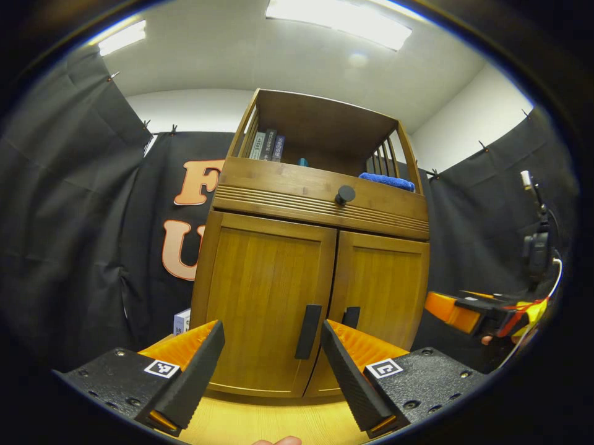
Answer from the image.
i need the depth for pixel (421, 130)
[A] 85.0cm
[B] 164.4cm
B
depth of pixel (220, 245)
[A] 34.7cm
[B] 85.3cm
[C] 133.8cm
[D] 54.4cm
A
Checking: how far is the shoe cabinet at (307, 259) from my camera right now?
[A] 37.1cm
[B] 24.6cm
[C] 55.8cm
A
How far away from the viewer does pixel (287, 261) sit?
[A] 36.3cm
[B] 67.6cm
A
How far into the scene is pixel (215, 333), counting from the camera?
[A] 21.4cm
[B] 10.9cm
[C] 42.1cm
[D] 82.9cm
B
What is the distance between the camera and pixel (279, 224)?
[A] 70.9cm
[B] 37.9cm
B
